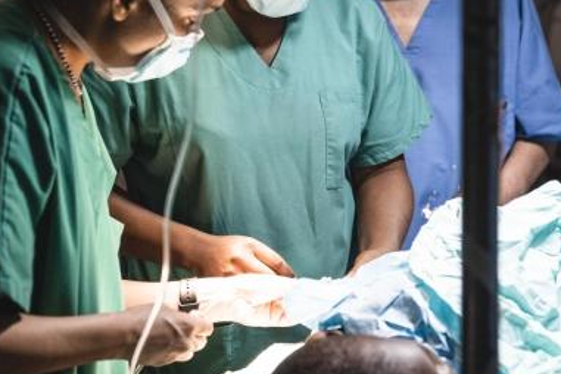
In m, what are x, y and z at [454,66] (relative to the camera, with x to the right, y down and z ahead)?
(0.40, -0.28, 2.85)

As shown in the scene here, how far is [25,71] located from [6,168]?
0.13 metres

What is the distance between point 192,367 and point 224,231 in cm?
26

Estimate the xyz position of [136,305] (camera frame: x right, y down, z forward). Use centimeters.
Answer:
(-23, 19, 195)

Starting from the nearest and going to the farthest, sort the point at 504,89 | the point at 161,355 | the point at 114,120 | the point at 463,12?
the point at 463,12 < the point at 161,355 < the point at 114,120 < the point at 504,89

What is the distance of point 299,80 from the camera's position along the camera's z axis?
7.67ft

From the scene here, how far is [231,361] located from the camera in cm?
229

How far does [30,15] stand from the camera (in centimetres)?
164

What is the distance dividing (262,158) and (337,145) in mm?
171

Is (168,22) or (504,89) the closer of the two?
(168,22)

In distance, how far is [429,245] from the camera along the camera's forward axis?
2.05m

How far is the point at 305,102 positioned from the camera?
233 cm

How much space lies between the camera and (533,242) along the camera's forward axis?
213cm

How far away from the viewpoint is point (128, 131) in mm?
2232

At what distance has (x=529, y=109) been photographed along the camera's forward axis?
2.86 metres

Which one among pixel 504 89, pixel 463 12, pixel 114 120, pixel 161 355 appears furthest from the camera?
pixel 504 89

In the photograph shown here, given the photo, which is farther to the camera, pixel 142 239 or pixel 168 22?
pixel 142 239

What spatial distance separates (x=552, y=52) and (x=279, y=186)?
8.36 feet

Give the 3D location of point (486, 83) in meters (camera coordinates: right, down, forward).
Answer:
(0.19, -0.09, 1.12)

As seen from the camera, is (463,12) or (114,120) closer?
(463,12)

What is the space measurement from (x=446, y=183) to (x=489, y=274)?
5.36 ft

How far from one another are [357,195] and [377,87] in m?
0.22

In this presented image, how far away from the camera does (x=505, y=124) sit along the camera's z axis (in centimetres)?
280
